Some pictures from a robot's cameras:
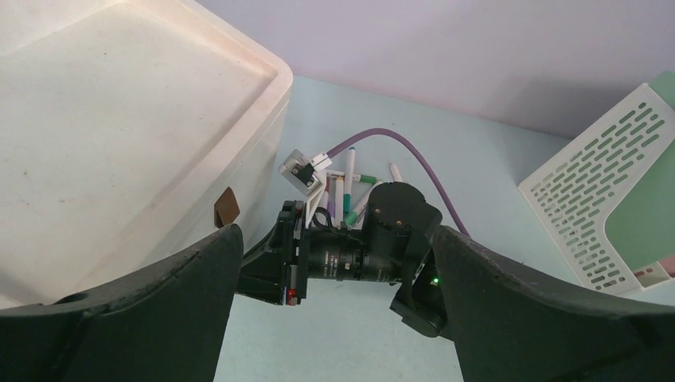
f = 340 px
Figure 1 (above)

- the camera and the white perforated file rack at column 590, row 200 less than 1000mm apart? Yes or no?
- yes
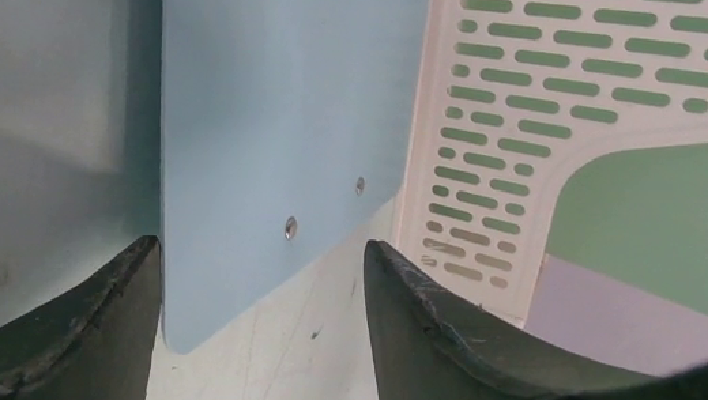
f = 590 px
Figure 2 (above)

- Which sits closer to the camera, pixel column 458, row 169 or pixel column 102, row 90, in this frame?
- pixel column 102, row 90
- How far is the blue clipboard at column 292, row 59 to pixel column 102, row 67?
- around 74mm
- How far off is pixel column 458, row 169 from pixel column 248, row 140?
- around 200mm
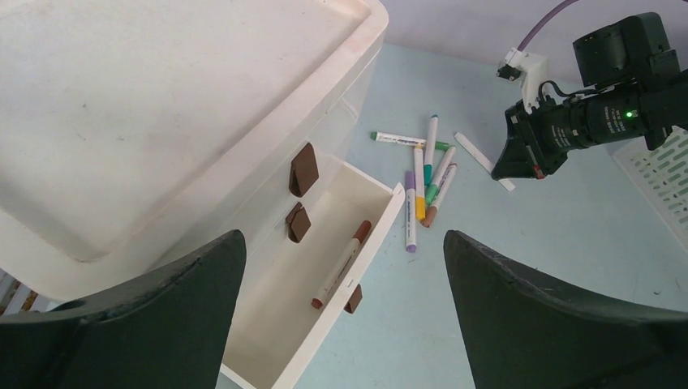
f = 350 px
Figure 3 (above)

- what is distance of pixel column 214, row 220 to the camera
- around 163mm
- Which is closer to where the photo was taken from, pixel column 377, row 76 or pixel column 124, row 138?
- pixel column 124, row 138
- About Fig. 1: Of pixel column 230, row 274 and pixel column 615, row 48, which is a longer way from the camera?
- pixel column 615, row 48
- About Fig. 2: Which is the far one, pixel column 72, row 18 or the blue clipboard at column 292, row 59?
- the blue clipboard at column 292, row 59
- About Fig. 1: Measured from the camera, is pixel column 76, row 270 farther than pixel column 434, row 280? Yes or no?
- no
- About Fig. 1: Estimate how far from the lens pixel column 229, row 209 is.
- around 273mm
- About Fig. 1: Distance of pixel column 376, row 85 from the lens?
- around 738mm
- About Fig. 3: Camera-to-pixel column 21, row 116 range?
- around 170mm
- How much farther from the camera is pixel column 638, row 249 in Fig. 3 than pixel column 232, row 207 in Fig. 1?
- 243mm
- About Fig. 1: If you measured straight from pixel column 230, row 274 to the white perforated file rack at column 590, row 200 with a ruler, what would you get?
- around 655mm
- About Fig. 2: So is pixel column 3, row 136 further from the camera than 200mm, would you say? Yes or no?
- no
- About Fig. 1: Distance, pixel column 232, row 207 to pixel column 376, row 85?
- around 547mm
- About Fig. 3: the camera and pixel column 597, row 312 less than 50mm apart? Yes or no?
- no
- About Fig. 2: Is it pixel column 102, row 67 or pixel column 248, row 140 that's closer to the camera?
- pixel column 102, row 67
